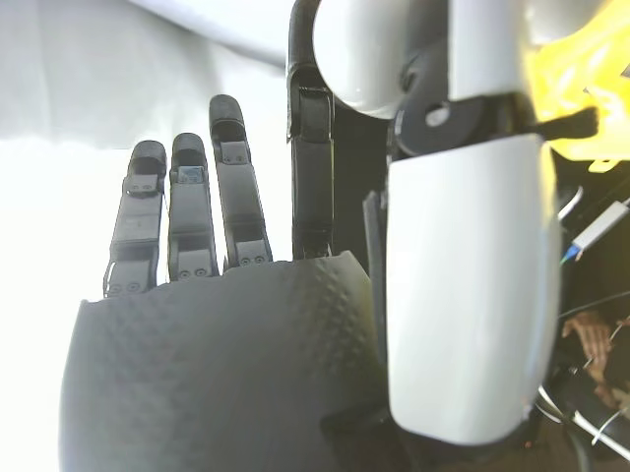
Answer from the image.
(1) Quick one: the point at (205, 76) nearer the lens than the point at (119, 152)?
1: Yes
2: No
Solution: 2
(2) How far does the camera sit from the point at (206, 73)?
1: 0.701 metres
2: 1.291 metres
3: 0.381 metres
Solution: 3
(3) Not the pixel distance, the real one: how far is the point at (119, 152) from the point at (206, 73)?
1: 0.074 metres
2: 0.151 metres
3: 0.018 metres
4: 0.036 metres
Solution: 2
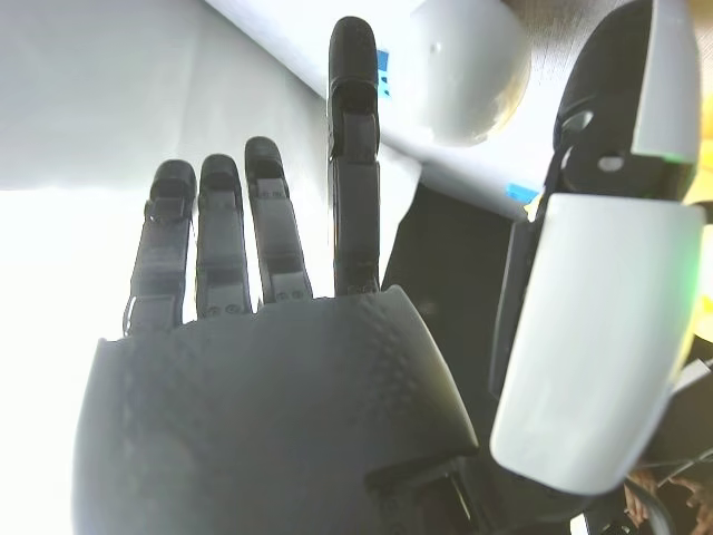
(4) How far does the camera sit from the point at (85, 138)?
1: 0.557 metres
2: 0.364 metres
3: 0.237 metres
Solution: 3
